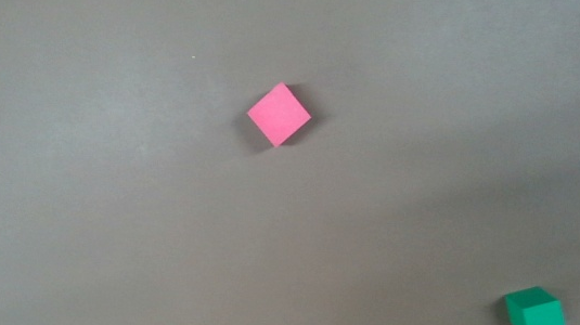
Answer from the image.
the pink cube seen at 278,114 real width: 0.058 m
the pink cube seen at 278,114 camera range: 0.543 m
